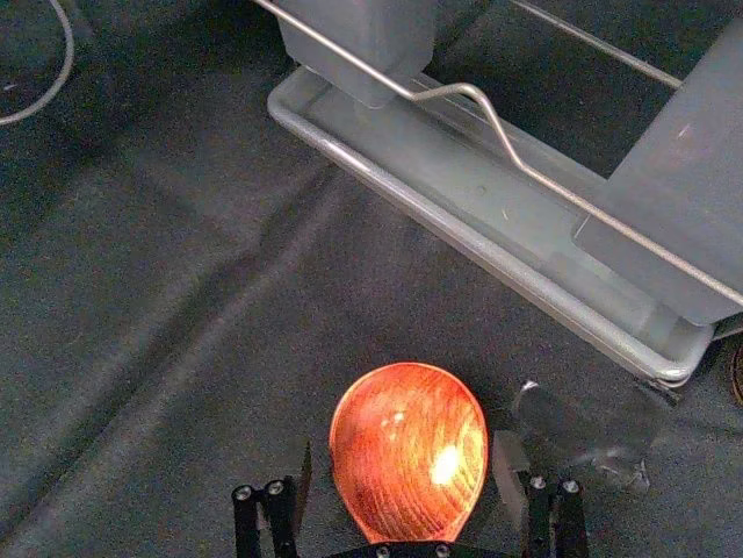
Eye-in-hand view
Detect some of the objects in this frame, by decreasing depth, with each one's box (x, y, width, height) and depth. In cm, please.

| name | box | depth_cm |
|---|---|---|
| gray plastic tray | [268, 67, 445, 318] | 23.1 |
| clear plastic piece | [513, 381, 149, 112] | 19.0 |
| clear plastic piece | [275, 0, 162, 108] | 17.4 |

